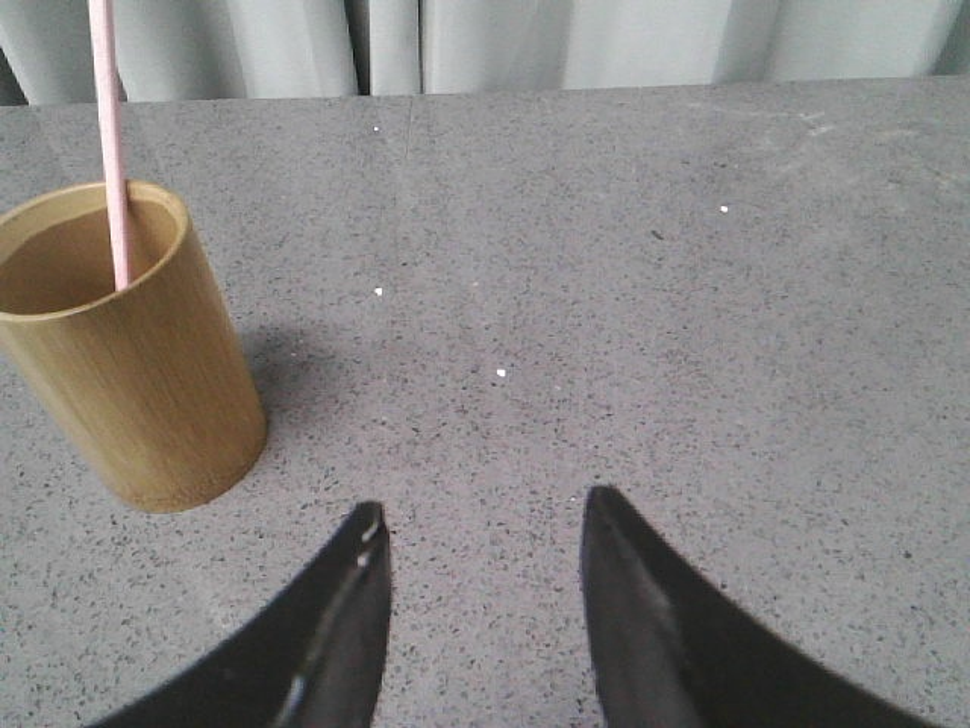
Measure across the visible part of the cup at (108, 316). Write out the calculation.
Real size ≈ 14.5 cm
Opposite edges: (60, 190), (182, 508)
Apparent size = √((182 - 60)² + (508 - 190)²) = 341 px
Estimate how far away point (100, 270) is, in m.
0.325
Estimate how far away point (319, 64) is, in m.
0.588
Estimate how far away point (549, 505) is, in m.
0.344
